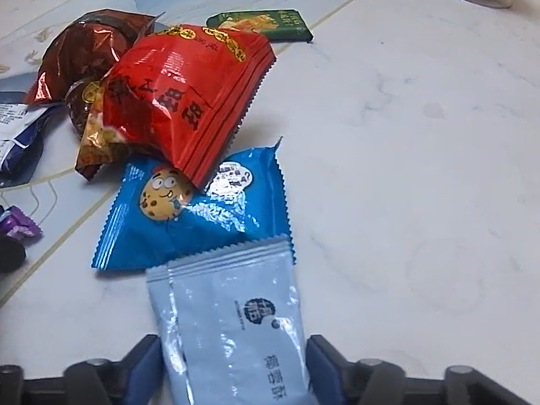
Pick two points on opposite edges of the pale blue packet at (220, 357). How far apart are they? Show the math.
Real size: about 4.6 cm
Opposite edges: (166, 369), (304, 339)
Size in the image = sqrt((304 - 166)^2 + (369 - 339)^2) = 141 px
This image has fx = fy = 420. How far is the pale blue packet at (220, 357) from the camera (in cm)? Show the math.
Depth = focal length * real size / size in the image = 420 * 4.6 / 141 = 13.7 cm
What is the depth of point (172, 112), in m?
0.169
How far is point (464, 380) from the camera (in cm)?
8.0
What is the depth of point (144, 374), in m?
0.116
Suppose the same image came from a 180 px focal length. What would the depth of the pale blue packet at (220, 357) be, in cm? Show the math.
Depth = focal length * real size / size in the image = 180 * 4.6 / 141 = 5.9 cm
